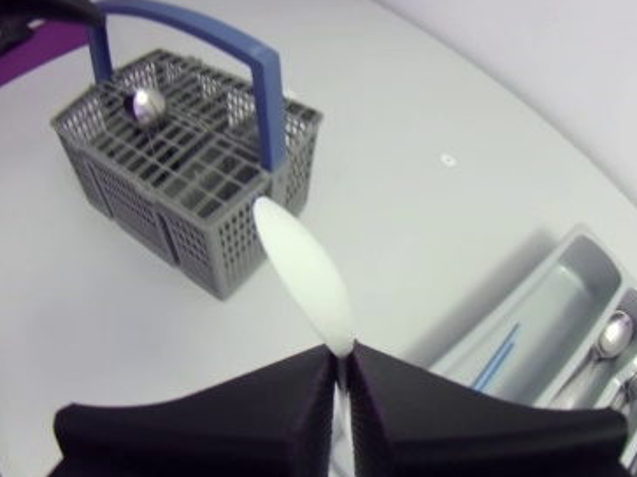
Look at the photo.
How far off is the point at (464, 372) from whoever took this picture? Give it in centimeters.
about 32.8cm

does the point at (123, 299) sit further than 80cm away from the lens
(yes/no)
no

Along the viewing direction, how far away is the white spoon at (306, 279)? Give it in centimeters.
about 9.5cm

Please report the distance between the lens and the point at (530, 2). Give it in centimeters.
about 51.4cm

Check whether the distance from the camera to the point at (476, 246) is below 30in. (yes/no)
yes

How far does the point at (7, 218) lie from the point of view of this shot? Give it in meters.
about 0.375m

